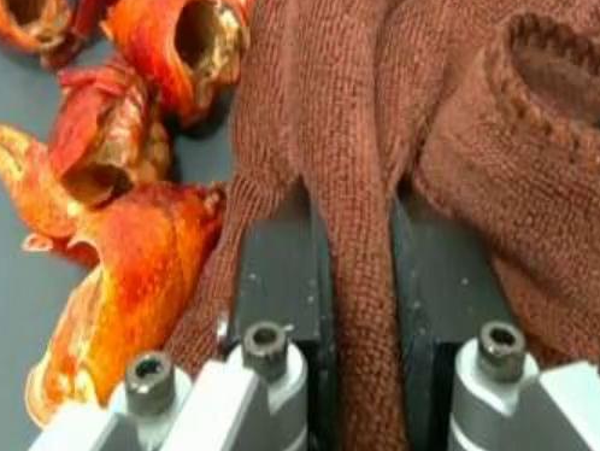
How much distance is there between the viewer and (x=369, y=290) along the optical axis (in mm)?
107

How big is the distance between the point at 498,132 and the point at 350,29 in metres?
0.036

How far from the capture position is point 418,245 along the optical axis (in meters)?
0.105

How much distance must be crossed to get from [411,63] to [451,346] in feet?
0.199

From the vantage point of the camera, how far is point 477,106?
116mm

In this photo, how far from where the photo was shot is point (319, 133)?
12.0 cm

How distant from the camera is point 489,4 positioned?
0.466 ft

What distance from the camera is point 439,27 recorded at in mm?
136

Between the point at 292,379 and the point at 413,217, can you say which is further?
the point at 413,217

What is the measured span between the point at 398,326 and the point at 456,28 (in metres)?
0.061

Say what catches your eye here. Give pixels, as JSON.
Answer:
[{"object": "towel", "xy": [493, 36]}]

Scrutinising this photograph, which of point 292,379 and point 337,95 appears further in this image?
point 337,95

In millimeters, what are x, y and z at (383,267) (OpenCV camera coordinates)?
(15, 6, 109)

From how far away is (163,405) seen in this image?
0.280ft

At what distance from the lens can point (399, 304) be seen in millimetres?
106

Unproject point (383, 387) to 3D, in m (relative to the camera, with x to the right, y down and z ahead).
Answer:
(0.015, 0.021, 0.104)

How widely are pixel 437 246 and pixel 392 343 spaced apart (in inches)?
0.60
